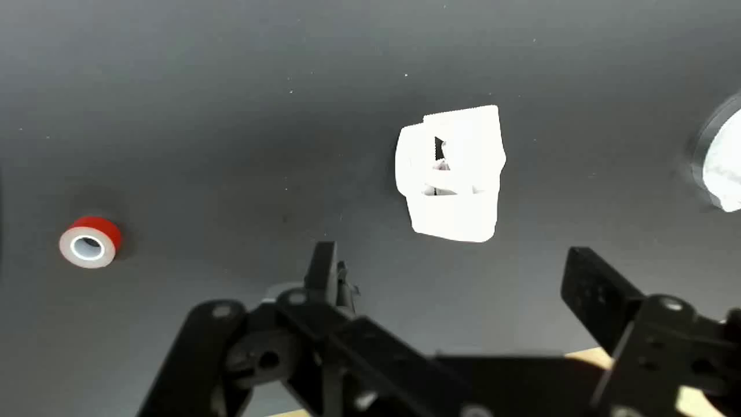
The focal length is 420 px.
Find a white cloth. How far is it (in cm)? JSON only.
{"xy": [474, 211], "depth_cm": 45.8}
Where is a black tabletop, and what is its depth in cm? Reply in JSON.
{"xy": [232, 133], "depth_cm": 44.7}
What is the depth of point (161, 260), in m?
0.501
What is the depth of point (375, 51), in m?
0.436
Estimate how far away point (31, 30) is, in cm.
37.3
